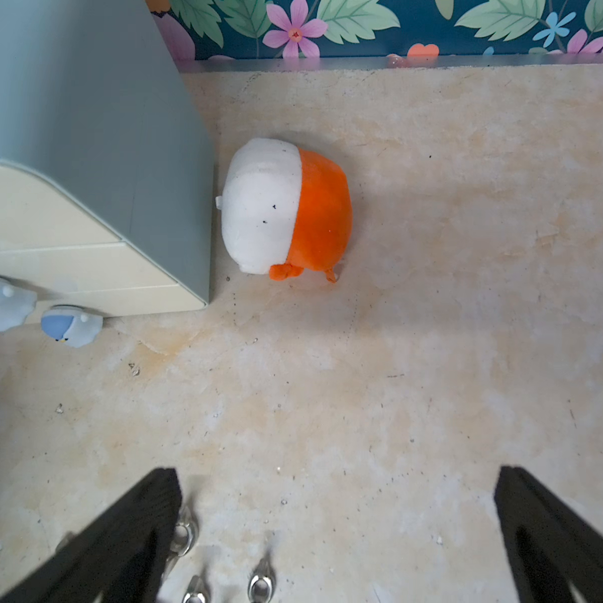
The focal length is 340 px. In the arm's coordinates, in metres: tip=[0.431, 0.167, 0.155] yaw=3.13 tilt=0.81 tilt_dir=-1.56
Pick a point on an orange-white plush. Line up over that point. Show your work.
Orange-white plush: pixel (284, 202)
Spot straight below the gripper: (328, 453)
Error right in the picture ≈ -0.029 m
Error up in the picture ≈ 0.139 m
Picture right, in the arm's axes = (cos(yaw), sin(yaw)) = (cos(3.13), sin(3.13)) = (-1.000, 0.012)
Picture up, in the arm's axes = (-sin(yaw), cos(yaw)) = (-0.012, -1.000)
Move = error right × picture right + error up × picture up = -0.029 × (-1.000, 0.012) + 0.139 × (-0.012, -1.000) = (0.027, -0.139) m
Goal = tip + move = (0.431, 0.167) + (0.027, -0.139) = (0.458, 0.028) m
Distance to move = √(0.027² + (-0.139)²) = 0.142 m
Lined up already (within 0.02 m)? 0.142 ≥ 0.02, so no
